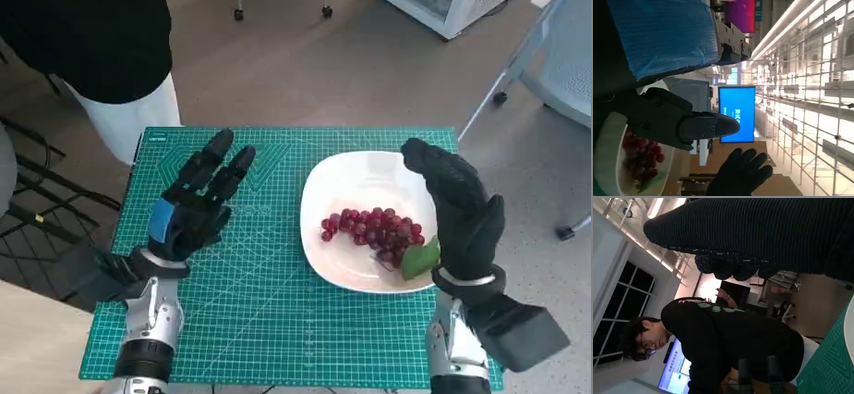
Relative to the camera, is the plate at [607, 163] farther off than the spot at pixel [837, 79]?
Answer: no
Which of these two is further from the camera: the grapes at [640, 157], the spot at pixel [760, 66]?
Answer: the spot at pixel [760, 66]
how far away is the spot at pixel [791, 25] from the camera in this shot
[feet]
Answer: approx. 12.1 ft
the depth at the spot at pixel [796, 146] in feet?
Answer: approx. 12.7 ft
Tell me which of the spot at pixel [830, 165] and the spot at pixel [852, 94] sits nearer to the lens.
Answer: the spot at pixel [852, 94]
